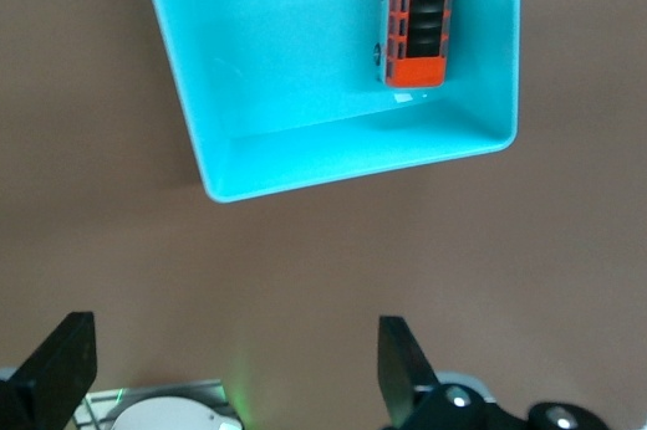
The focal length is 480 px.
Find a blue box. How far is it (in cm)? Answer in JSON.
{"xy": [270, 13], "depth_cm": 42.1}
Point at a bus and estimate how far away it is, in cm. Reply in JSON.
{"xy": [417, 10], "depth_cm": 37.3}
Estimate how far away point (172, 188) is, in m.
0.481
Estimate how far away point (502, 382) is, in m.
0.622
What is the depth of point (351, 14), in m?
0.426
